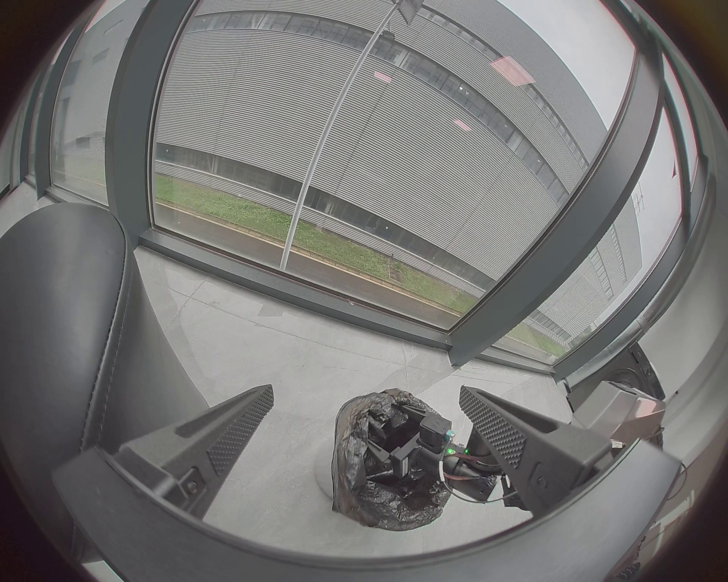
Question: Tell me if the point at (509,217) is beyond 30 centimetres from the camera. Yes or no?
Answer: Yes

